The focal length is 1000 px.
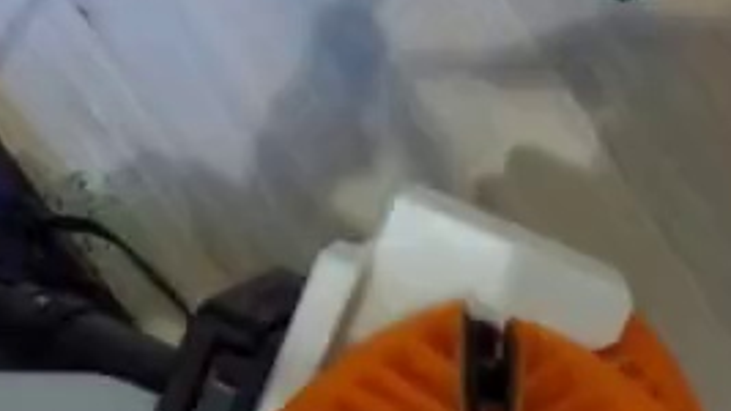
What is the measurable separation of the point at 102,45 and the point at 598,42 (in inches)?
7.40

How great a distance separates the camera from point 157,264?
1.337 ft

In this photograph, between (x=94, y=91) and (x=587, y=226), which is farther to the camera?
(x=94, y=91)

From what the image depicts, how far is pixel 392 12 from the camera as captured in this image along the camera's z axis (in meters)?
0.374

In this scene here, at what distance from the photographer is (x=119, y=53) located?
0.401 metres

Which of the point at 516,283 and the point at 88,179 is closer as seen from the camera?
the point at 516,283

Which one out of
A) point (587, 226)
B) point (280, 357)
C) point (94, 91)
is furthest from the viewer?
point (94, 91)

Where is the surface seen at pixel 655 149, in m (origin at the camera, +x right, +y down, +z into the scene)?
(0.105, -0.020, 0.356)

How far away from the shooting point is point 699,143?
352mm

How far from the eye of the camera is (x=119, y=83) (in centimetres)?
40.3

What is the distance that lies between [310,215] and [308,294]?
0.631 feet

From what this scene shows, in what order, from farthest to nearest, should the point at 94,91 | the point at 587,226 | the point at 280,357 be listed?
the point at 94,91
the point at 587,226
the point at 280,357

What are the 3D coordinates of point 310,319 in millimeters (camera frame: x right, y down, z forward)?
(-10, 22, 196)

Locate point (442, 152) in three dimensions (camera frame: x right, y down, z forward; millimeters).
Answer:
(29, -20, 375)

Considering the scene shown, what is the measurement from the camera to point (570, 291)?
0.666ft

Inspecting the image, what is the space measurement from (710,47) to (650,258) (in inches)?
3.07

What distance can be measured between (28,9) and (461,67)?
0.169 m

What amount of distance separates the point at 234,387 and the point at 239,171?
0.667ft

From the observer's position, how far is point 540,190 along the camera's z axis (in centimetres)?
36.7

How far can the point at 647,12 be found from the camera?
35.2cm

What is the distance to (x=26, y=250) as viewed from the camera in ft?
1.335

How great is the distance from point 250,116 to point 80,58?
0.232 ft
